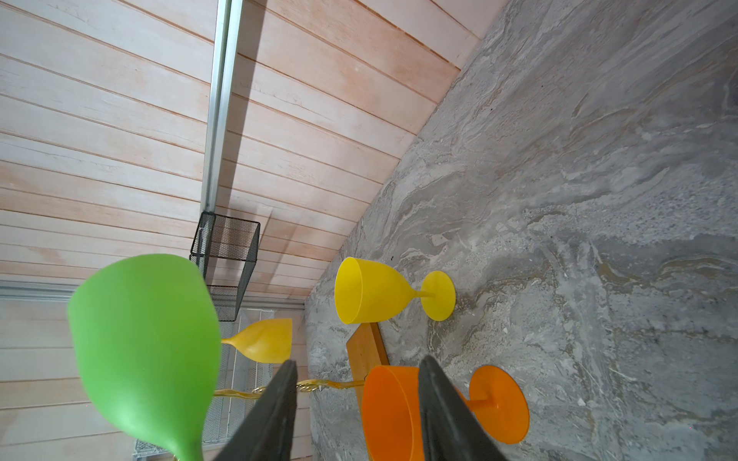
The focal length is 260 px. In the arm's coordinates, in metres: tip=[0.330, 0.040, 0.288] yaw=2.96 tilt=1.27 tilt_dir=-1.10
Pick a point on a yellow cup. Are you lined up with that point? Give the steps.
Yellow cup: at (375, 292)
Where the gripper would land if lowered straight down: (660, 360)
Gap right in the image ≈ -0.193 m
Gap up in the image ≈ 0.066 m
Image right, in the arm's axes = (cos(yaw), sin(yaw)) = (cos(2.96), sin(2.96)) = (-0.984, 0.181)
Image up, in the arm's axes = (-sin(yaw), cos(yaw)) = (-0.181, -0.984)
Move = gap right * image right + gap up * image up = -0.193 * (-0.984, 0.181) + 0.066 * (-0.181, -0.984) = (0.178, -0.100) m
New position = tip + move = (0.330, 0.040) + (0.178, -0.100) = (0.508, -0.060) m
Length of the move = sqrt(0.178^2 + (-0.100)^2) = 0.204 m
Lined up (within 0.02 m)? 0.204 >= 0.02, so no
